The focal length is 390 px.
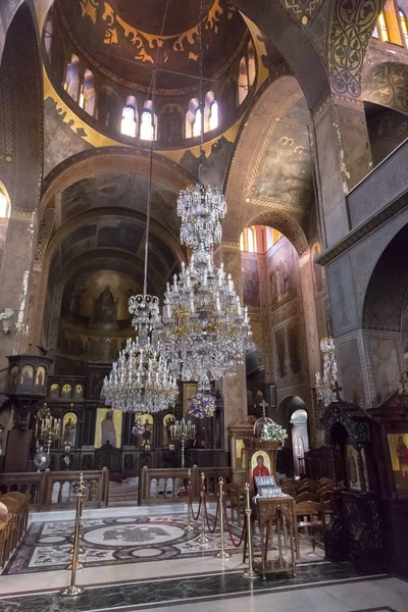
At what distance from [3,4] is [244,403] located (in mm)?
10762

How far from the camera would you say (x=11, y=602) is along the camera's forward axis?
4090mm

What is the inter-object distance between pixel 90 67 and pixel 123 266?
1127 cm

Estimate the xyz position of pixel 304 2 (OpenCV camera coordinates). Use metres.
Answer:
(2.02, -6.10, 7.80)

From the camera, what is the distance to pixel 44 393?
1030 centimetres

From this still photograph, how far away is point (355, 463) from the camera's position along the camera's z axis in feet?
18.3

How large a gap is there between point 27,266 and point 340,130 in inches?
341

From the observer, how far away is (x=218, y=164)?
1375 centimetres

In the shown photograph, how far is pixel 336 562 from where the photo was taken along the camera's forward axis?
5398mm

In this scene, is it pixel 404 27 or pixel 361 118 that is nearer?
pixel 361 118

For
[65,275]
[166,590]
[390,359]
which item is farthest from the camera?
[65,275]

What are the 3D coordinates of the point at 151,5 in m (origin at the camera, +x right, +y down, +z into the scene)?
(-1.84, -10.51, 13.58)

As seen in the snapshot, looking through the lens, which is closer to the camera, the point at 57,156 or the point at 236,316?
the point at 236,316

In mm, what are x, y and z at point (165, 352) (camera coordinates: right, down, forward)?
(-725, 880, 7359)

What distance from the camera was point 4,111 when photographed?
1041cm

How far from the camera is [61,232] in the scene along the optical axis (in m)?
16.9

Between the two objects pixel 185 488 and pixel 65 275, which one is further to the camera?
pixel 65 275

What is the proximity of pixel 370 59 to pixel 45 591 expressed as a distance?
11.0 meters

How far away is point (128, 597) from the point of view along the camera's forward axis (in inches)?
164

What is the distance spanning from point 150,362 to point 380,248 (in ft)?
19.0

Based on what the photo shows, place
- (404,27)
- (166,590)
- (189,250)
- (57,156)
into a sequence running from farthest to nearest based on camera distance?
(189,250)
(57,156)
(404,27)
(166,590)

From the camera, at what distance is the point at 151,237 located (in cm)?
1911

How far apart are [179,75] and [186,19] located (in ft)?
5.74
